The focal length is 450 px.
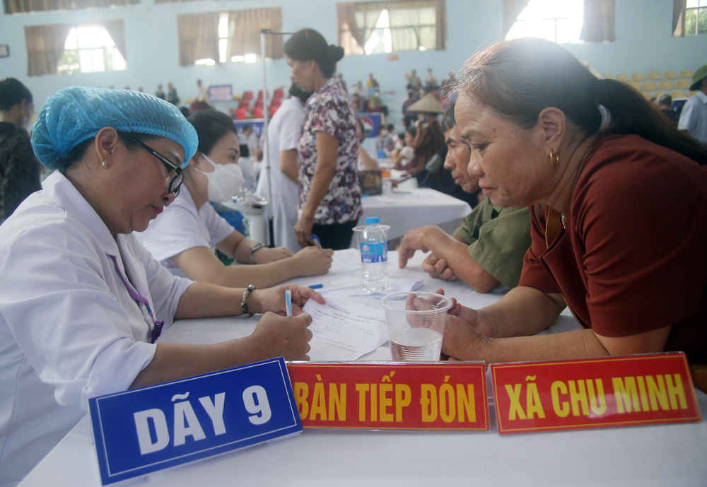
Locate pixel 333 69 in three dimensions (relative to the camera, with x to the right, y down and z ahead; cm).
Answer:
(-12, -104, 267)

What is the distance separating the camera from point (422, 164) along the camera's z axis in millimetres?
4918

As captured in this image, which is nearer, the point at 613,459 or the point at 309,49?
the point at 613,459

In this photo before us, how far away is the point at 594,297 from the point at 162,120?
3.22 ft

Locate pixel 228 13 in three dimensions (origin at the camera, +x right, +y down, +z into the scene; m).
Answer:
(-3.40, -6.25, 12.08)

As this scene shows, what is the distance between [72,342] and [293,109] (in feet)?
7.80

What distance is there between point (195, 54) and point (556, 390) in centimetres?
1357

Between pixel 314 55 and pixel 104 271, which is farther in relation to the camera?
pixel 314 55

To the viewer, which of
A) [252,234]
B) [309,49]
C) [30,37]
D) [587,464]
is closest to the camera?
[587,464]

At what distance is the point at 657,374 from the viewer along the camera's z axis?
72 centimetres

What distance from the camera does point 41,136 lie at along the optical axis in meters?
0.95

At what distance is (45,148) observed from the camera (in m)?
0.97

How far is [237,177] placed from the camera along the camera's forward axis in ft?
6.43

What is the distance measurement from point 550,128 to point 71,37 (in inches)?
600

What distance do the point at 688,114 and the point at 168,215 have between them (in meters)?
3.65

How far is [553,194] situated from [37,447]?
1221 millimetres

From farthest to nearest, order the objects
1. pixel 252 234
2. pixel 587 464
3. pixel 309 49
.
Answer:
pixel 252 234 → pixel 309 49 → pixel 587 464

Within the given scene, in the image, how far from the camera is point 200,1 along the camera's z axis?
12031mm

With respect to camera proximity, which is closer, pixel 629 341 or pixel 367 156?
pixel 629 341

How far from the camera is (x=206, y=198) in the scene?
1949 mm

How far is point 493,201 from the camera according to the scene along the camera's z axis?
1052mm

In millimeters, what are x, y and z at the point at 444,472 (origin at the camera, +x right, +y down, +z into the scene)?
(124, 311, 605)

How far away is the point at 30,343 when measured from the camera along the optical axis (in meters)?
0.75
